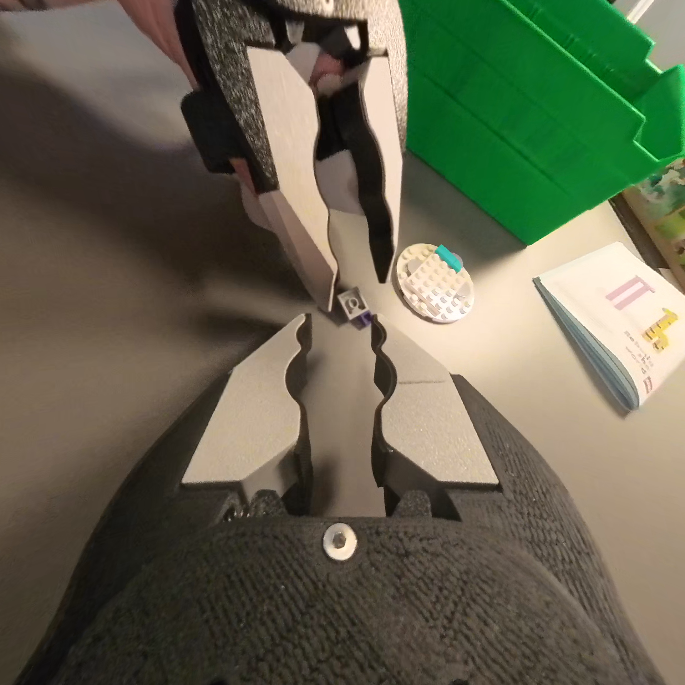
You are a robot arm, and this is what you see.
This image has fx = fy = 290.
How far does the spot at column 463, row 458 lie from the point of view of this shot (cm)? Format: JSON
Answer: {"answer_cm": 6.8}
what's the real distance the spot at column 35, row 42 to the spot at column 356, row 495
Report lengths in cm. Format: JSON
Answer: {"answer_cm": 32.6}
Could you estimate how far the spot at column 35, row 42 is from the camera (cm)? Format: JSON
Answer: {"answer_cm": 17.6}
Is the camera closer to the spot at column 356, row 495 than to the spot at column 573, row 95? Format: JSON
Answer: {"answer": true}
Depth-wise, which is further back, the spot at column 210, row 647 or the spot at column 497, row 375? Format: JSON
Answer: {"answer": "spot at column 497, row 375"}
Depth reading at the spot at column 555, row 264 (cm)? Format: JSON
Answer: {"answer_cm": 26.8}
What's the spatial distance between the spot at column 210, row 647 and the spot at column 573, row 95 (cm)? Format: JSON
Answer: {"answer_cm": 28.5}
